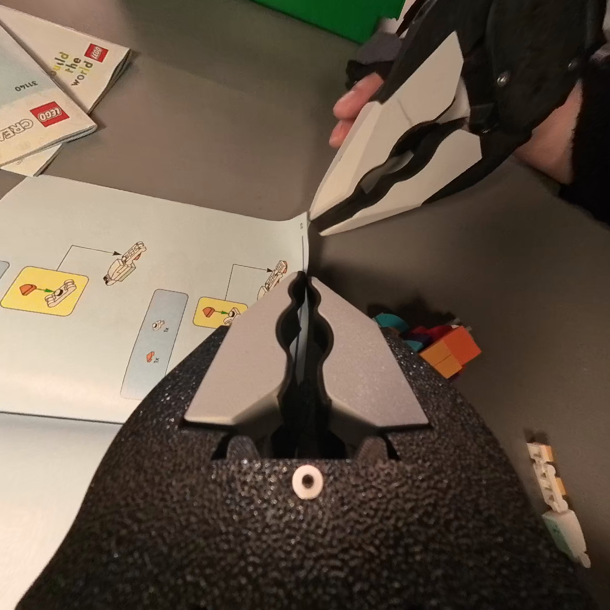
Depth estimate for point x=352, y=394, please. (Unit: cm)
7.1cm

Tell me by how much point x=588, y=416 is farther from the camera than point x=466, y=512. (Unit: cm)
11.9cm

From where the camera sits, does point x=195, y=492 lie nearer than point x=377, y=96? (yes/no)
yes

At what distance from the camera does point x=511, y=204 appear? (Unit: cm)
22.0cm

